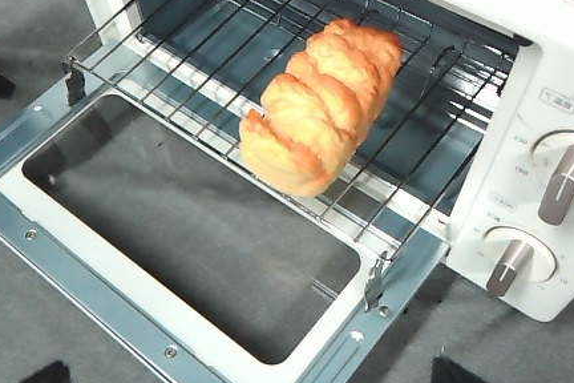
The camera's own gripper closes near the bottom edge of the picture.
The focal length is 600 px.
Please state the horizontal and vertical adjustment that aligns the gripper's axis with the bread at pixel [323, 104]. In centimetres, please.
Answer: Right 3.8 cm / up 2.2 cm
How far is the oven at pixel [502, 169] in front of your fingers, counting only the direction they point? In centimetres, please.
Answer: ~15.5 cm
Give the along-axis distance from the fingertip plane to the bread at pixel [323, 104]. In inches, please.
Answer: ~8.4 in
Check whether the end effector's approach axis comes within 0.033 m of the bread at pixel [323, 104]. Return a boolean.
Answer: False
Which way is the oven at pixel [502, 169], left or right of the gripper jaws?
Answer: Right
